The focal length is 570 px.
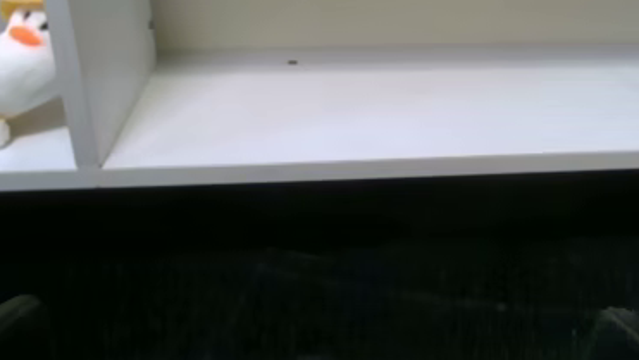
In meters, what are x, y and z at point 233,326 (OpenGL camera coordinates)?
(-0.049, -0.084, -0.332)

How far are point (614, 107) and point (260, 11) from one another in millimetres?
276

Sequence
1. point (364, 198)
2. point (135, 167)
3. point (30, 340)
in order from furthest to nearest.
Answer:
point (364, 198) > point (135, 167) > point (30, 340)

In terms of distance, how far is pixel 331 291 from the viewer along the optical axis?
35.5 centimetres

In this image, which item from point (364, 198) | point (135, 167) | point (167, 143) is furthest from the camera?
point (364, 198)

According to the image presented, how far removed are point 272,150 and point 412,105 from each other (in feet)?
0.361

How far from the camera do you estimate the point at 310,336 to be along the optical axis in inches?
12.74

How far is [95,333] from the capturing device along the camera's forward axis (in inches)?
12.87

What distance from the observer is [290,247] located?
15.51 inches

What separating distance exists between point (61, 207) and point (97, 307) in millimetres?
125

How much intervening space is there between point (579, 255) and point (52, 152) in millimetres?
338

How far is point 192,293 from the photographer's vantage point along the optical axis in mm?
354

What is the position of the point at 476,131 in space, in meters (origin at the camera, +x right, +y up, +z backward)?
(0.096, 0.030, -0.344)

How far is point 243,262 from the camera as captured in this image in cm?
38.0

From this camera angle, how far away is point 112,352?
31.4 centimetres

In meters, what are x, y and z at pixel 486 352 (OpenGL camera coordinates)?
(0.091, -0.093, -0.313)

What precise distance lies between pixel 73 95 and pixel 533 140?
0.848 feet

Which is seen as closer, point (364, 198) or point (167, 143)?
point (167, 143)

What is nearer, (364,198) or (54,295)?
(54,295)

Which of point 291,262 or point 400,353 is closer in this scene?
point 400,353

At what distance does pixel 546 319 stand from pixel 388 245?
11.0 centimetres

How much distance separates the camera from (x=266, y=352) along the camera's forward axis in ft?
1.034

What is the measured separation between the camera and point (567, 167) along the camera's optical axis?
0.326 m
